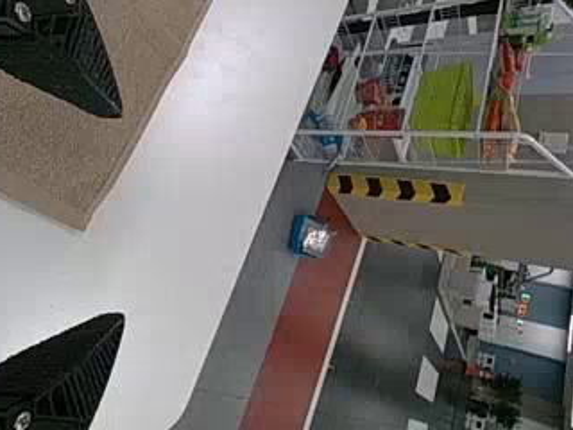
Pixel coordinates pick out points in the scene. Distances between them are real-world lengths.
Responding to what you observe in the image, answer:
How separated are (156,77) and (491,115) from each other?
4.588ft

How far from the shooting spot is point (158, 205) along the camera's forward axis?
1.320 feet

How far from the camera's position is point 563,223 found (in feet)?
6.41

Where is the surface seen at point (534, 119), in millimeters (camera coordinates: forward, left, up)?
(2097, -1329, 515)

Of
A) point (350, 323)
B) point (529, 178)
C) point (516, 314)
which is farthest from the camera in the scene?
point (516, 314)

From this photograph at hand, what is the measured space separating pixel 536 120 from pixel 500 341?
11.95 m

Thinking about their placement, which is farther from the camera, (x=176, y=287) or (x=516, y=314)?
(x=516, y=314)

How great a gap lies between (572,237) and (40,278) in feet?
7.91

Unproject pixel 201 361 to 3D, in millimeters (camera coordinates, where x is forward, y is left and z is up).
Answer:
(477, 105, -180)

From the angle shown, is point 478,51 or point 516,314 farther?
point 516,314

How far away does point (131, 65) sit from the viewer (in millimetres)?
359

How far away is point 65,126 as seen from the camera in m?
0.32

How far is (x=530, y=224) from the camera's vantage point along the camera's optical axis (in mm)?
2064

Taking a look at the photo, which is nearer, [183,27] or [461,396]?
[183,27]

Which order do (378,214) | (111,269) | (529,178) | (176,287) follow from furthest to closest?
(378,214)
(529,178)
(176,287)
(111,269)

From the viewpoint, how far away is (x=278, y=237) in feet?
6.85

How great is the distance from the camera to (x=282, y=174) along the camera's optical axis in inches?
80.13

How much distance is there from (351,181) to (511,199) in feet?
2.81

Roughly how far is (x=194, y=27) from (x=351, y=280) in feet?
9.28

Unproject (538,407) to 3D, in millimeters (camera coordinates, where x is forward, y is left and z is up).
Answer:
(11642, -7469, -5726)

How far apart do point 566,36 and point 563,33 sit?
2.7cm

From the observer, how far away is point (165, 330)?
1.397 feet

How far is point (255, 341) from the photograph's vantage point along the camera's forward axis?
2019mm
